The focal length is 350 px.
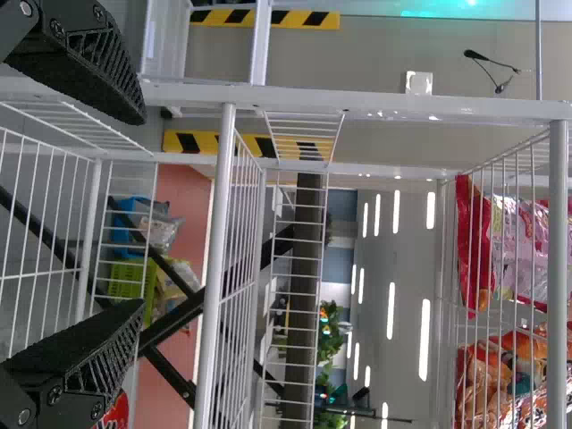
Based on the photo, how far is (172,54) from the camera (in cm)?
162.4

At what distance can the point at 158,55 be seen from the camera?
1500 millimetres

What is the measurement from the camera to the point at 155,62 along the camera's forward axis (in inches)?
58.28

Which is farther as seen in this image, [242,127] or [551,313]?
[242,127]

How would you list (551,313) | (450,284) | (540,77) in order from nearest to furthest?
(551,313), (450,284), (540,77)

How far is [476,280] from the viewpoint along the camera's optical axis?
423mm

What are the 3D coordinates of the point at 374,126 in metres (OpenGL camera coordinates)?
(0.398, 0.381, -1.577)

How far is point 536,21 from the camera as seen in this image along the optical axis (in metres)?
1.52

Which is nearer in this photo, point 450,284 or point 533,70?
point 450,284

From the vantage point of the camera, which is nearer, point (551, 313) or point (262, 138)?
point (551, 313)

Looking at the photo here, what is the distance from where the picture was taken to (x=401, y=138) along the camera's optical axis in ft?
5.10

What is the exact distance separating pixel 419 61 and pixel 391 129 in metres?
0.35

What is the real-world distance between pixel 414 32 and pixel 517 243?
1.51 m

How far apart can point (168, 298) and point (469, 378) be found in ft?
3.52

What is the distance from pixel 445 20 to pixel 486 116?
1654 millimetres

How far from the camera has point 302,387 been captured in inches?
20.78

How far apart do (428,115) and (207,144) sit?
1478 mm

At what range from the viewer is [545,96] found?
4.946 ft

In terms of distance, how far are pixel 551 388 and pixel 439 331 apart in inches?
9.42

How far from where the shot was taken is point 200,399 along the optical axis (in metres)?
0.29

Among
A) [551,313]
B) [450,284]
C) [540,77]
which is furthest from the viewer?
[540,77]

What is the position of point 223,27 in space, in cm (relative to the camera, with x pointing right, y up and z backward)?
(-30.4, 91.0, -172.5)

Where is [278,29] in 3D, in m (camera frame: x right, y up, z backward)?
(-0.034, 0.884, -1.695)
